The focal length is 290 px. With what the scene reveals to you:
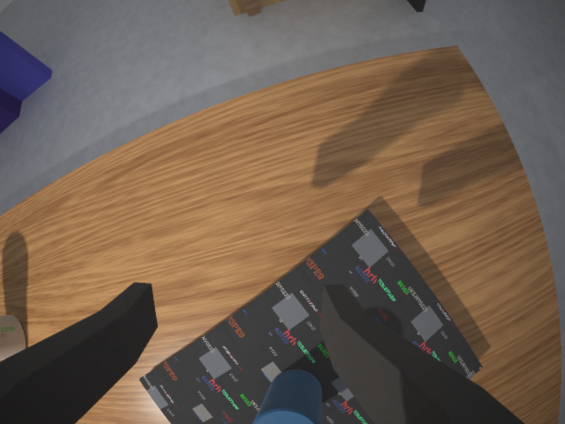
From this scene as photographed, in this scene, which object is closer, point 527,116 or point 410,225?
point 410,225

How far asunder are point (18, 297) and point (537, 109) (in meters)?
1.705

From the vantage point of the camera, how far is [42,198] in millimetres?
249

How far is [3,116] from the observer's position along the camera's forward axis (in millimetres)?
1201

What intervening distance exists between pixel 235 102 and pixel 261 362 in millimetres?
207

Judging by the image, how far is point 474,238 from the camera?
0.621 ft

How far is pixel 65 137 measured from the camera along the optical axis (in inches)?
45.88

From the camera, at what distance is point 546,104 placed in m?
0.886

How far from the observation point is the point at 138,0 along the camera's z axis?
1313 millimetres

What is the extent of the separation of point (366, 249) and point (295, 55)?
1096mm

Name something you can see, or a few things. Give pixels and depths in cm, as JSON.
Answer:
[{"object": "book", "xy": [291, 339], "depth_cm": 17.9}, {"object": "cylinder", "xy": [291, 407], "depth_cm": 11.8}]

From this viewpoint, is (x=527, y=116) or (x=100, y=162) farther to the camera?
(x=527, y=116)

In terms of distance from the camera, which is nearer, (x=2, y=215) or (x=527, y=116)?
(x=2, y=215)

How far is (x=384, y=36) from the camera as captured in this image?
1.034m

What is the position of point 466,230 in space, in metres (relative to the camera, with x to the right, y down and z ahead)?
(0.142, 0.014, 0.191)

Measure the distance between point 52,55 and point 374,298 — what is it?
92.46 inches

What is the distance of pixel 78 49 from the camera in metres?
1.308

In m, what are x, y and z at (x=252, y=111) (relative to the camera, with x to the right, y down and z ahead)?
(-0.024, -0.084, 0.231)
